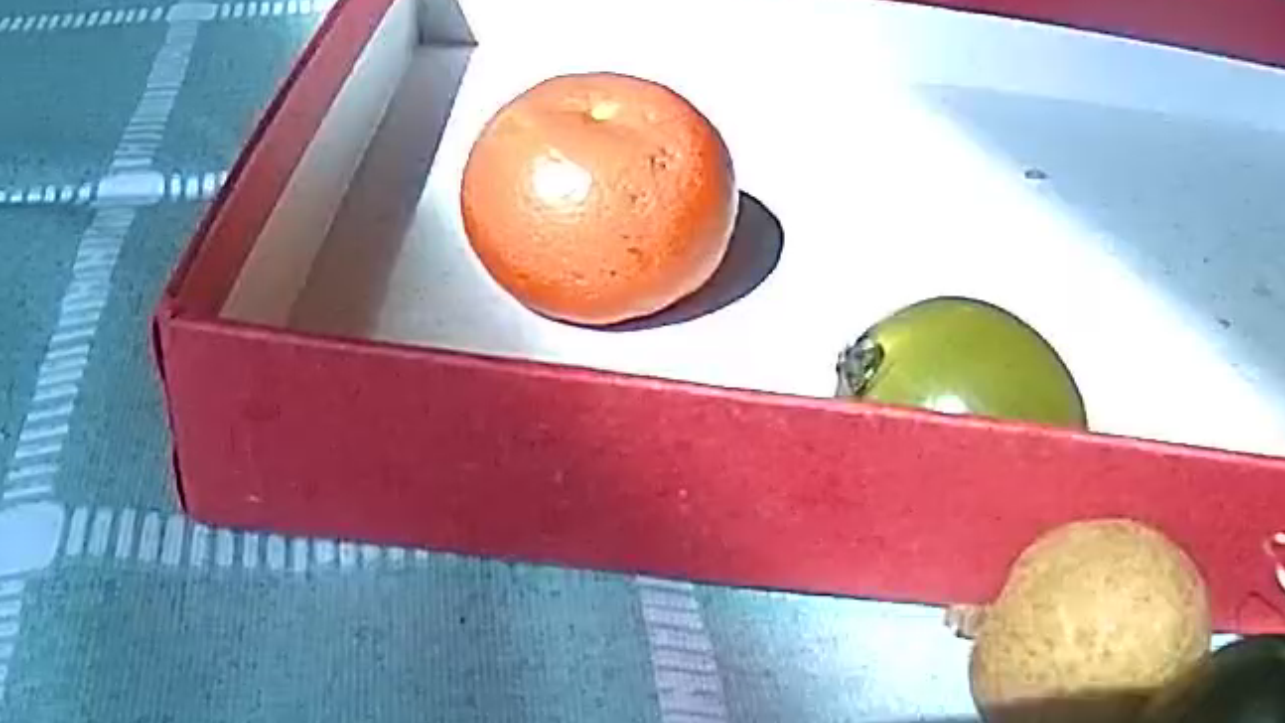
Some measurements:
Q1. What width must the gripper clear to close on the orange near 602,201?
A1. 0.043 m

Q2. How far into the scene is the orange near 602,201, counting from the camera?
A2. 0.219 m

